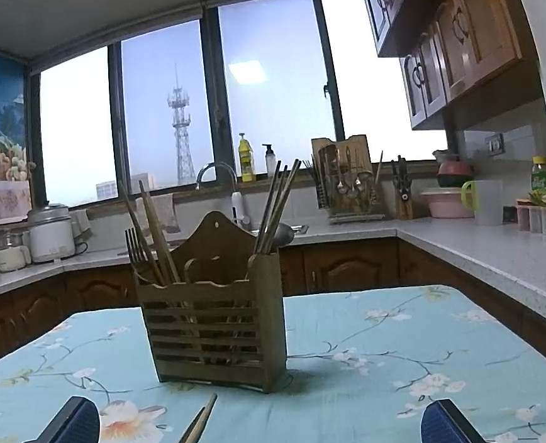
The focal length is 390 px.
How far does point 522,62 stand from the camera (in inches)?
30.96

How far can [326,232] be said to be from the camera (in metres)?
1.497

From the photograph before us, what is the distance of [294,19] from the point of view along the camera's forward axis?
7.042 feet

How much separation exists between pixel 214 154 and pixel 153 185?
1.373ft

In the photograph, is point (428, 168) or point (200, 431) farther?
point (428, 168)

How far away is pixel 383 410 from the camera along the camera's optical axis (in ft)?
0.967

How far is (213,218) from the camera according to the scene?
0.444 m

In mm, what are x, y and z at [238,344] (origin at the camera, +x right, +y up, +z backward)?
(-35, -122, -370)

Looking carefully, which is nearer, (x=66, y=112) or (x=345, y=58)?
(x=345, y=58)

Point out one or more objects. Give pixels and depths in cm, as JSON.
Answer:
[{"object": "wooden slatted utensil holder", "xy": [216, 325], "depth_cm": 37.6}, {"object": "light-blue floral cloth", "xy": [376, 360], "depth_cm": 40.0}]

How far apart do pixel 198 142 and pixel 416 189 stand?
123.6cm

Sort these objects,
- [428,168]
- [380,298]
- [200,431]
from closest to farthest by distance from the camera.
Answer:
[200,431], [380,298], [428,168]

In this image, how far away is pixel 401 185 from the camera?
171.7 centimetres

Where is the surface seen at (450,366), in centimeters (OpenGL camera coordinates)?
(18.8, -14.5, -35.6)

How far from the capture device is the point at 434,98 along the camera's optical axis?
152.8cm

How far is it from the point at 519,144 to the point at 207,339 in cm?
146.2

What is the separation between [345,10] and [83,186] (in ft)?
6.455

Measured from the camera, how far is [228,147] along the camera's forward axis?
2191 millimetres
